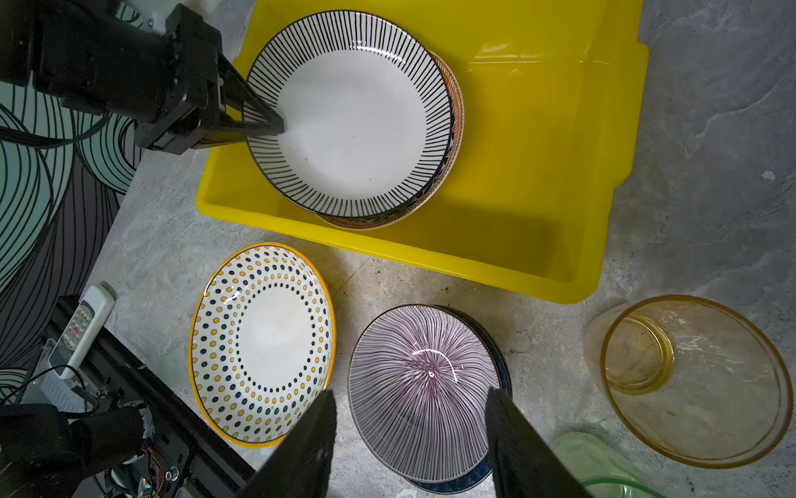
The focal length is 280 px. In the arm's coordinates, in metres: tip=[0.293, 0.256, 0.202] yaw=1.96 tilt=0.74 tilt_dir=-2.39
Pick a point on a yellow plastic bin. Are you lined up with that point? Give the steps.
Yellow plastic bin: at (548, 63)
Spot straight below the gripper: (461, 350)
Error right in the picture ≈ 0.096 m
Error up in the picture ≈ 0.262 m
Picture right, in the arm's axes = (cos(yaw), sin(yaw)) = (cos(1.96), sin(1.96)) = (-0.379, 0.925)
Picture up, in the arm's axes = (-sin(yaw), cos(yaw)) = (-0.925, -0.379)
Move = error right · picture right + error up · picture up = 0.096 · (-0.379, 0.925) + 0.262 · (-0.925, -0.379) = (-0.279, -0.010) m
Goal = tip + move = (0.293, 0.256) + (-0.279, -0.010) = (0.014, 0.246) m
Distance to move = √((-0.279)² + (-0.010)²) = 0.279 m
Lined up (within 0.02 m)? 0.279 ≥ 0.02, so no
